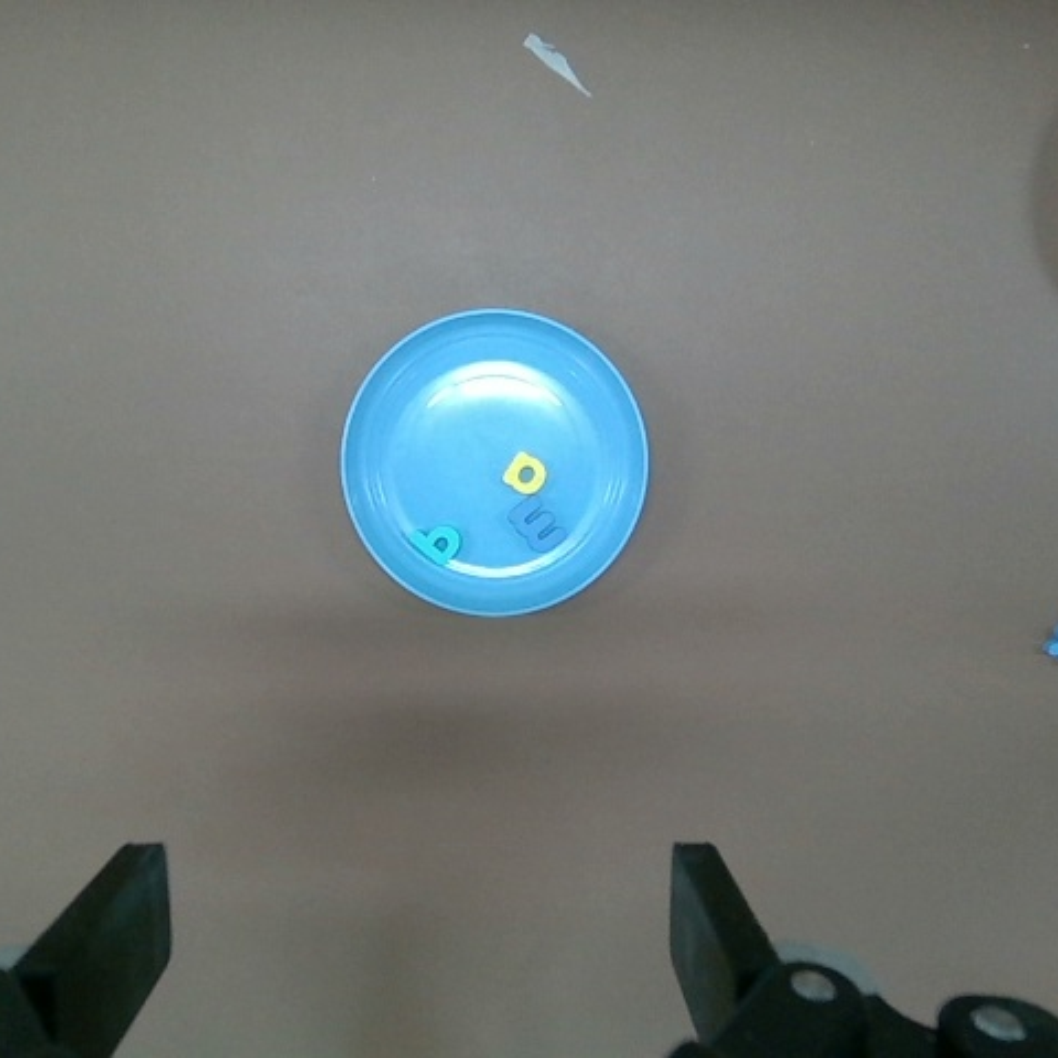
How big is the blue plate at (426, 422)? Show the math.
Actual size ≈ 19.9 cm
Edge pixels: (340, 462), (649, 462)
Apparent size = 649 − 340 = 309 px
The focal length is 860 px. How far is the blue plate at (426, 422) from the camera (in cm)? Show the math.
Distance = focal length × actual size ÷ apparent size = 860 × 19.9 ÷ 309 = 55.4 cm
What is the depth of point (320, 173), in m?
0.550
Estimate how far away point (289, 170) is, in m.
0.550
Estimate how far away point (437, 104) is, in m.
0.543
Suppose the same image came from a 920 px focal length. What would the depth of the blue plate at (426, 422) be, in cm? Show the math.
Distance = focal length × actual size ÷ apparent size = 920 × 19.9 ÷ 309 = 59.2 cm
